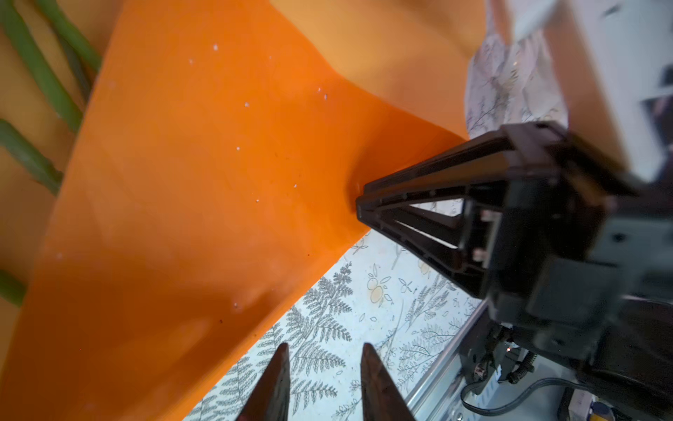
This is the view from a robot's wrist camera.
Prompt: Between the surface at (110,62) and the surface at (457,68), which is at greater depth?
Response: The surface at (457,68)

Prompt: Between the surface at (215,119) and the surface at (335,114), which is at greater depth?
Response: The surface at (335,114)

Prompt: Between the surface at (239,322) and the surface at (72,184), which is at greater depth?
Response: The surface at (239,322)

Prompt: What's the camera depth reading for the surface at (212,132)?
Response: Roughly 0.100 m

